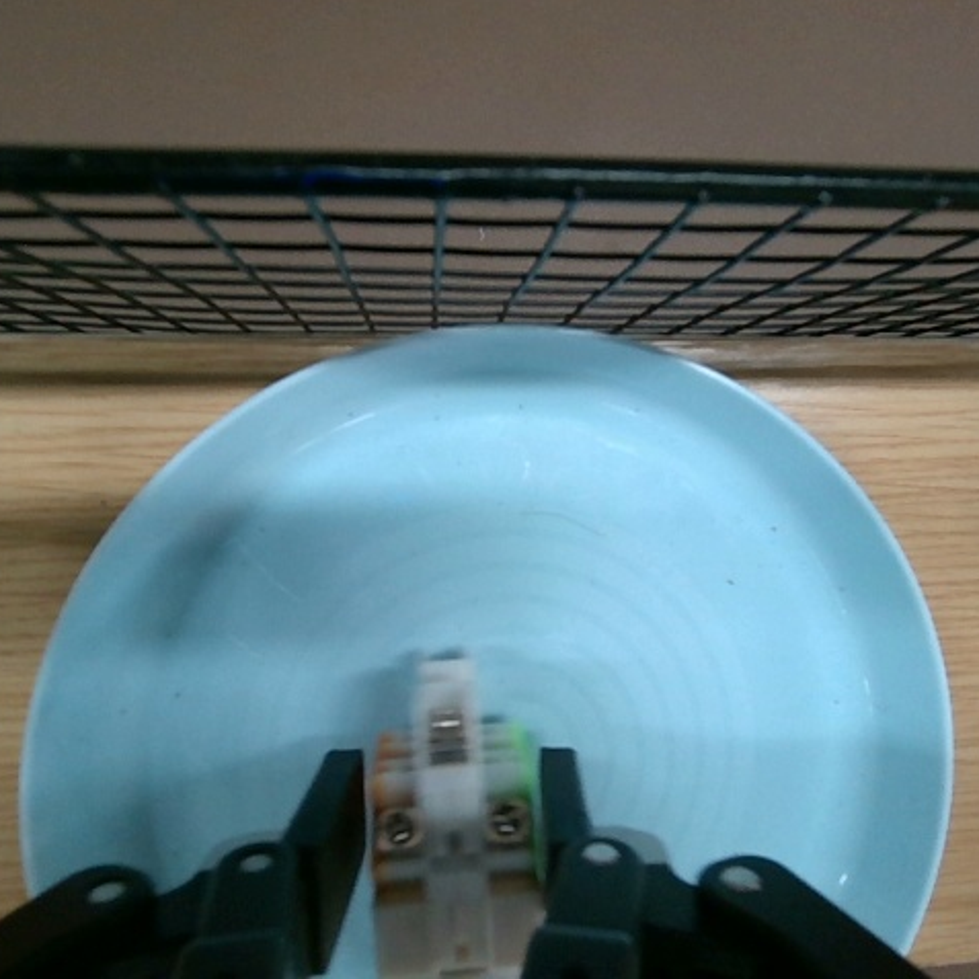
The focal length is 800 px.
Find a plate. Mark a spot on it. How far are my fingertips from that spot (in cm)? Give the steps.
Where the fingertips would meet: pixel (451, 796), depth ≈ 16.4 cm
Plate: pixel (674, 590), depth ≈ 17.4 cm
Ahead = object depth − fingertip depth = 17.4 − 16.4 = 1.0 cm
Right of the fingertips ≈ 4.8 cm
Down from the fingertips ≈ -4.2 cm
Total distance = √(ahead² + right² + down²) = √(1.0² + 4.8² + (-4.2)²) = 6.5 cm
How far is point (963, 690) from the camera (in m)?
0.190
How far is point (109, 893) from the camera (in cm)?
10.7
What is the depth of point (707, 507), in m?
0.174
